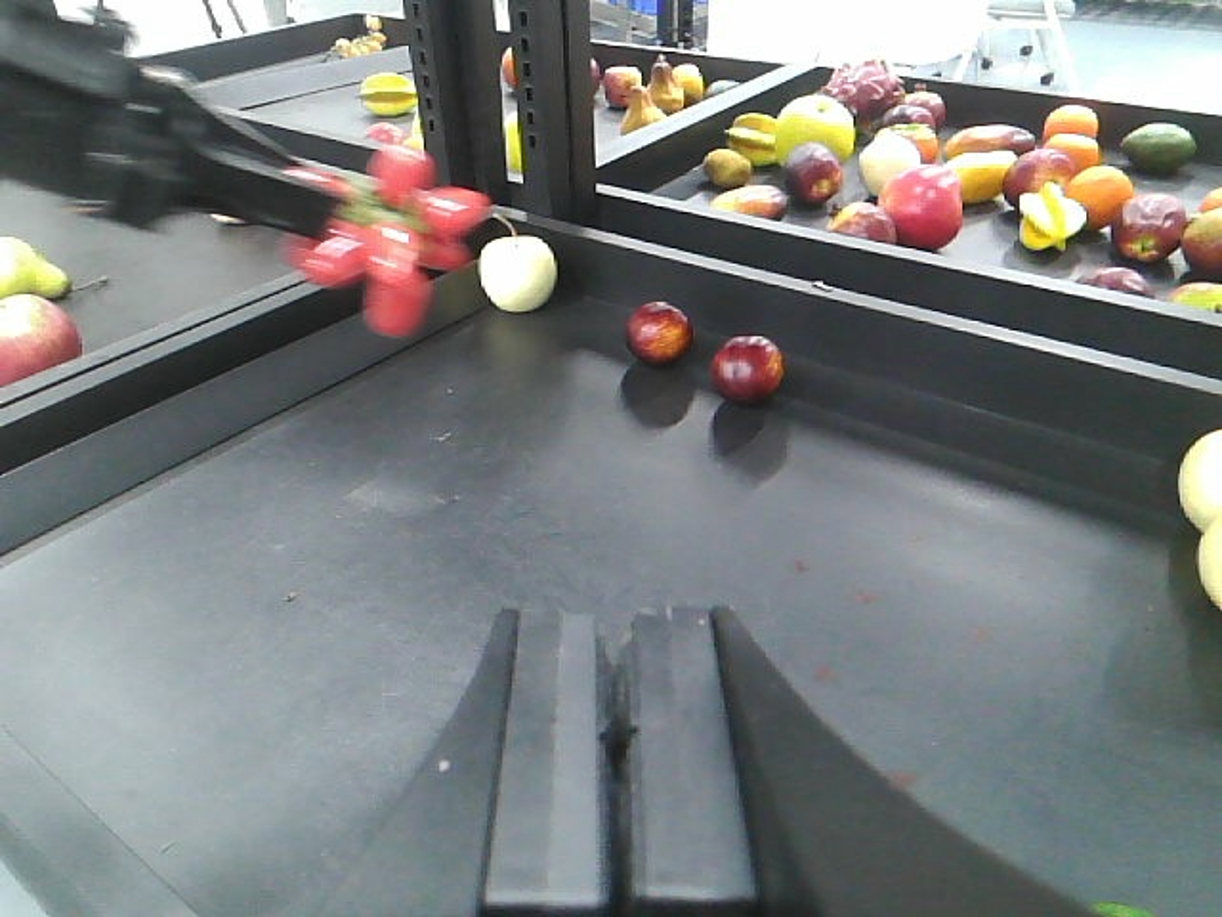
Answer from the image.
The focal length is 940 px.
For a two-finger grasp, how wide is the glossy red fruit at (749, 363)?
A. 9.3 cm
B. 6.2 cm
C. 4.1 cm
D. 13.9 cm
B
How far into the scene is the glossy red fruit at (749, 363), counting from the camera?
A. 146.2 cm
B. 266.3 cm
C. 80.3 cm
C
